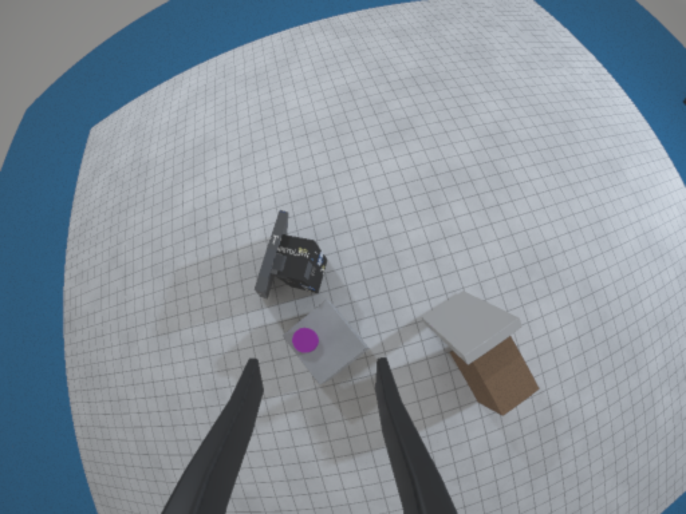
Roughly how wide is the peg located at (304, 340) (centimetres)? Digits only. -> 2.6
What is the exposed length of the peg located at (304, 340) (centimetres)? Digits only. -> 0.9
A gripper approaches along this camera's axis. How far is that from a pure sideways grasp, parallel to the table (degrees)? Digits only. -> 71
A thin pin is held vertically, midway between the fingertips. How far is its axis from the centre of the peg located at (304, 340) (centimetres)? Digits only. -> 5.6
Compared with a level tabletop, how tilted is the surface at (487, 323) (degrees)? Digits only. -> 63
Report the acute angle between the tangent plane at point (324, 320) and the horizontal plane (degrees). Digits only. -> 0
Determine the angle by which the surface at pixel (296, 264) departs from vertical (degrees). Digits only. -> 90
